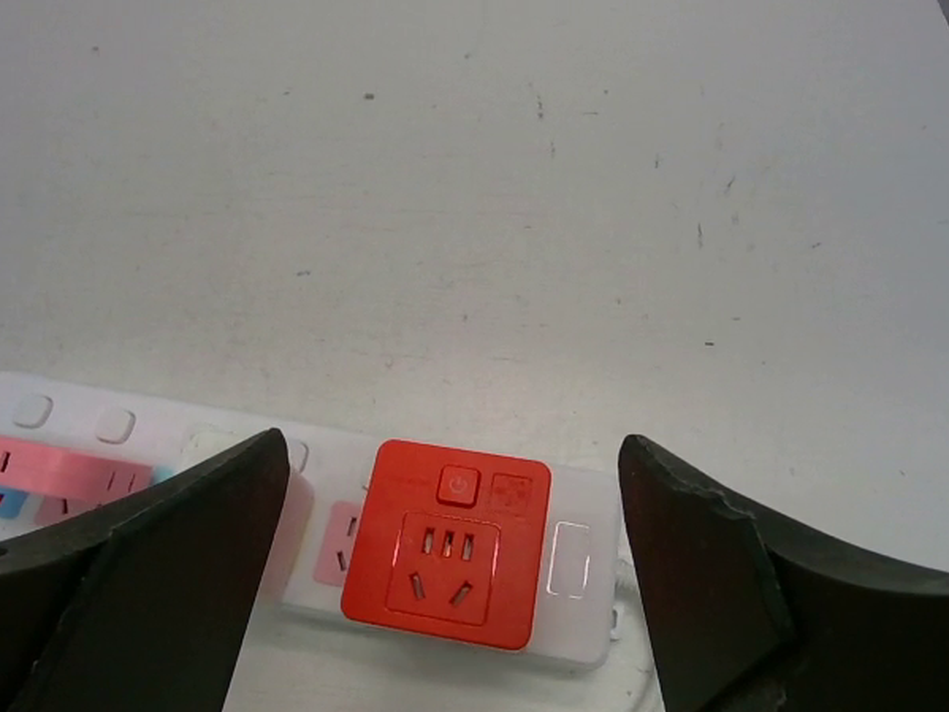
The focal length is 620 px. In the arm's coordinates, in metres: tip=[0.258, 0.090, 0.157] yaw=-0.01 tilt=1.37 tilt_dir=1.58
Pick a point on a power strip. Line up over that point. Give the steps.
Power strip: at (168, 435)
Going straight down, the gripper lands at: (468, 508)
Offset right in the picture ≈ -0.141 m
Offset up in the picture ≈ 0.051 m
Picture right, in the arm's axes = (cos(yaw), sin(yaw)) = (cos(-0.01), sin(-0.01)) = (1.000, -0.010)
Picture up, in the arm's axes = (-sin(yaw), cos(yaw)) = (0.010, 1.000)
Move = offset right · picture right + offset up · picture up = -0.141 · (1.000, -0.010) + 0.051 · (0.010, 1.000) = (-0.140, 0.052) m
Goal = tip + move = (0.258, 0.090) + (-0.140, 0.052) = (0.118, 0.142) m
Length of the move = √((-0.140)² + 0.052²) = 0.149 m
Lined up before the move (within 0.02 m)? 0.149 ≥ 0.02, so no
